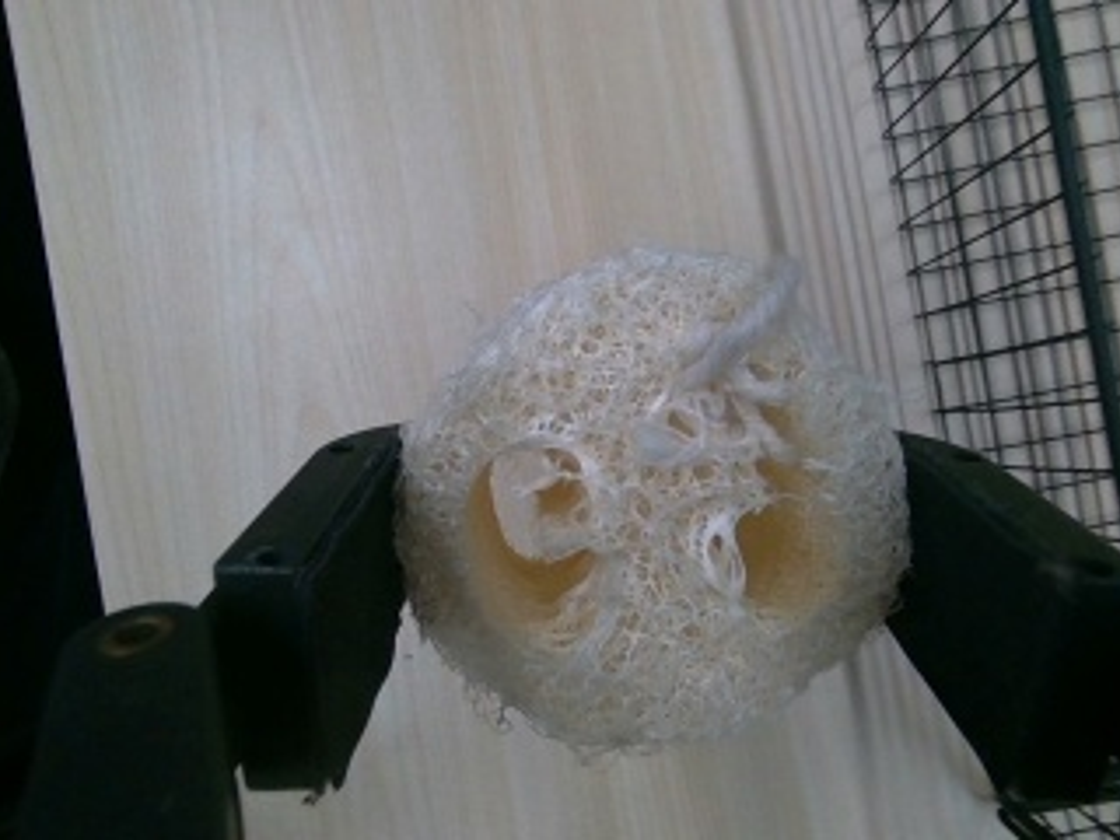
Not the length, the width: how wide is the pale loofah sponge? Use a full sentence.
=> The physical width of the pale loofah sponge comes out to 2.2 inches.
